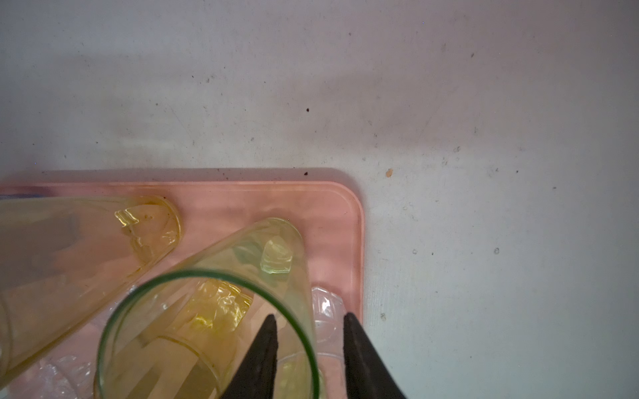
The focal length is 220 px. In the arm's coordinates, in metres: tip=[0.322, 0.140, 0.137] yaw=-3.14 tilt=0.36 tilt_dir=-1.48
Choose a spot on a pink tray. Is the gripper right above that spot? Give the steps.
Pink tray: pixel (218, 206)
Going straight down, the gripper lands at: (309, 326)
Error right in the picture: about -0.094 m
Error up in the picture: about 0.031 m
Picture right, in the arm's axes = (cos(yaw), sin(yaw)) = (cos(-3.14), sin(-3.14)) = (-1.000, -0.002)
Picture up, in the arm's axes = (-sin(yaw), cos(yaw)) = (0.002, -1.000)
Move = error right * picture right + error up * picture up = -0.094 * (-1.000, -0.002) + 0.031 * (0.002, -1.000) = (0.094, -0.031) m
Goal = tip + move = (0.322, 0.140) + (0.094, -0.031) = (0.416, 0.109) m
Length of the move = sqrt(0.094^2 + (-0.031)^2) = 0.099 m
Lined up (within 0.02 m)? 0.099 >= 0.02, so no
